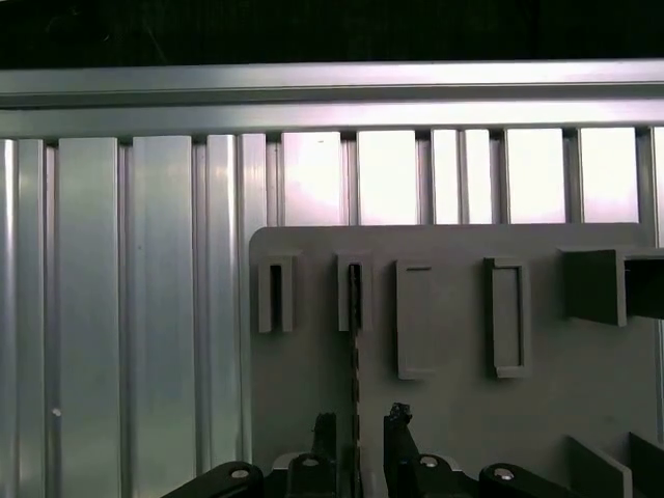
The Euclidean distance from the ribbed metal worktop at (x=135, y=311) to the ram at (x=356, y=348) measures 117 mm.
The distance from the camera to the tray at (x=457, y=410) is 209 mm.
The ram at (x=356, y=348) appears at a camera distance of 195 mm.
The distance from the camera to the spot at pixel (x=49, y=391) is 213 mm.
